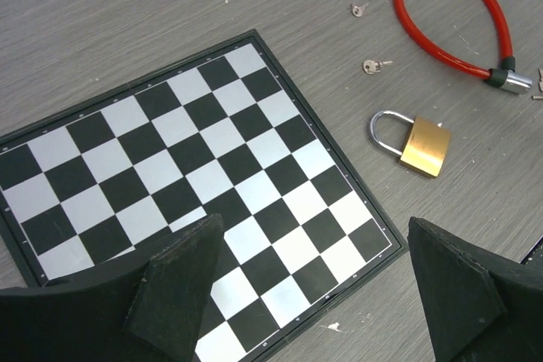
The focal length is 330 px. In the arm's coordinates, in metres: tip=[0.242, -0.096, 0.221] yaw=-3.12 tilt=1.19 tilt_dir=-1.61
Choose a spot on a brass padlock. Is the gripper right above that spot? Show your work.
Brass padlock: pixel (422, 154)
Going straight down, the gripper lands at: (287, 257)
Gap right in the image ≈ 0.159 m
Gap up in the image ≈ 0.122 m
Image right, in the arm's axes = (cos(yaw), sin(yaw)) = (cos(-3.12), sin(-3.12)) = (-1.000, -0.022)
Image up, in the arm's axes = (-sin(yaw), cos(yaw)) = (0.022, -1.000)
Move = gap right × image right + gap up × image up = 0.159 × (-1.000, -0.022) + 0.122 × (0.022, -1.000) = (-0.156, -0.125) m
New position = tip + move = (0.242, -0.096) + (-0.156, -0.125) = (0.086, -0.221) m
Length of the move = √((-0.156)² + (-0.125)²) = 0.200 m
Lined up (within 0.02 m)? 0.200 ≥ 0.02, so no
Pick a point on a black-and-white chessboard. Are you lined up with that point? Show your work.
Black-and-white chessboard: pixel (203, 141)
Going straight down, the gripper lands at: (287, 257)
Gap right in the image ≈ -0.092 m
Gap up in the image ≈ 0.118 m
Image right, in the arm's axes = (cos(yaw), sin(yaw)) = (cos(-3.12), sin(-3.12)) = (-1.000, -0.022)
Image up, in the arm's axes = (-sin(yaw), cos(yaw)) = (0.022, -1.000)
Move = gap right × image right + gap up × image up = -0.092 × (-1.000, -0.022) + 0.118 × (0.022, -1.000) = (0.095, -0.116) m
New position = tip + move = (0.242, -0.096) + (0.095, -0.116) = (0.337, -0.212) m
Length of the move = √(0.095² + (-0.116)²) = 0.150 m
Lined up (within 0.02 m)? 0.150 ≥ 0.02, so no
